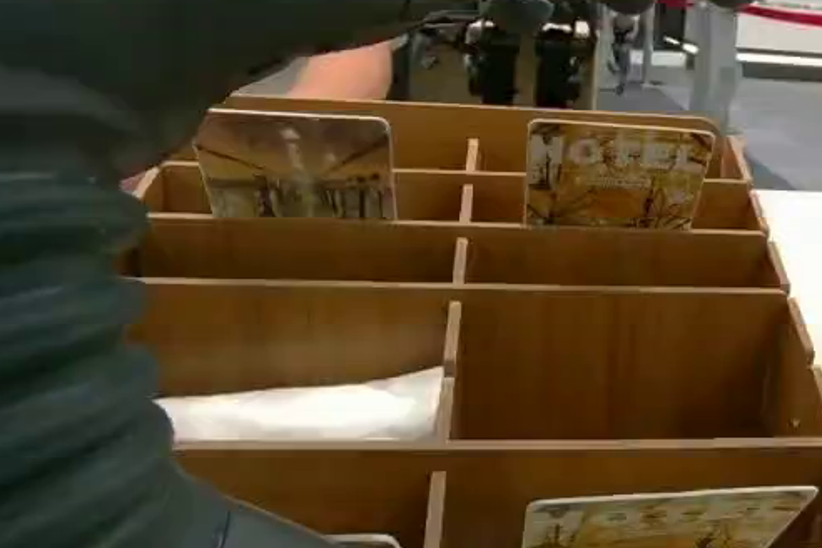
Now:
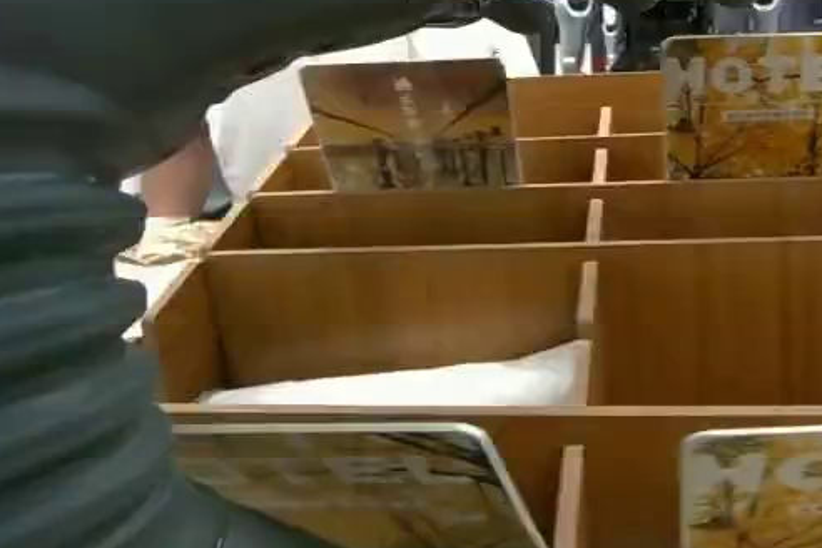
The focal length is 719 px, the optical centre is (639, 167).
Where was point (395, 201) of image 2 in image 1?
[277, 231]
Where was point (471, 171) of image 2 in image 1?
[350, 207]
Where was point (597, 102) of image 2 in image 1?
[465, 134]
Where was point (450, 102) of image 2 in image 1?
[334, 151]
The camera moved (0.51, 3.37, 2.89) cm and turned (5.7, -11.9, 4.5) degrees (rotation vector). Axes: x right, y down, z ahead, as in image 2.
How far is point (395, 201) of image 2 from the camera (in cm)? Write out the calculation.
In image 1: (277, 231)
Lens distortion: small
Corrected for the turn = (277, 231) rotated by (-5.7, 11.9, -4.5) degrees = (453, 317)
Shift in y = 317 - 201 = 116 px
Pixels from centre = 317 - 167 = 150 px
Depth = (focal length * move down - pixels from centre * move ahead) / shift = (719 * 3.37 - 150 * 2.89) / 116 = (2423.03 - 433.5) / 116 = 1989.53 / 116 = 17.2 cm
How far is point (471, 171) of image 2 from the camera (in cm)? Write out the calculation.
In image 1: (350, 207)
Lens distortion: small
Corrected for the turn = (350, 207) rotated by (-5.7, 11.9, -4.5) degrees = (516, 291)
Shift in y = 291 - 171 = 120 px
Pixels from centre = 291 - 167 = 124 px
Depth = (focal length * move down - pixels from centre * move ahead) / shift = (719 * 3.37 - 124 * 2.89) / 120 = (2423.03 - 358.36) / 120 = 2064.67 / 120 = 17.2 cm
